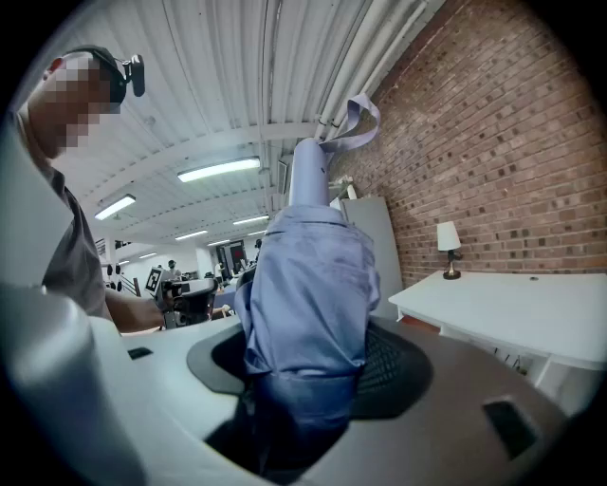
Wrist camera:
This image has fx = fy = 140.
Depth of the spot at column 383, row 124 from the viewer? A rough figure will do. 1.0 metres.
Tell me how much more distant the spot at column 188, row 163 is than the spot at column 423, row 300. A rough figure will do. 1.1 metres.
Please tell me the depth of the spot at column 225, row 298 as seen from the camera. A rough figure will do. 1.8 metres.
